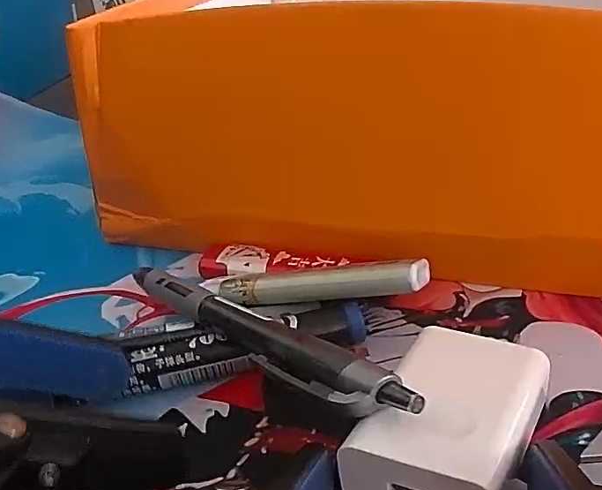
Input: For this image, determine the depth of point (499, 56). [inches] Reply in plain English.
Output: 7 in or so.
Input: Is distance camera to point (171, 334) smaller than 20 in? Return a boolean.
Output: true
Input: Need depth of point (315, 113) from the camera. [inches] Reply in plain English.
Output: Around 9 in.
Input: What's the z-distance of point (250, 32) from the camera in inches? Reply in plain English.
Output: It's roughly 9 in from the lens.
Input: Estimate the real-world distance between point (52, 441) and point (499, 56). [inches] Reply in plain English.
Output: I get 6 in.
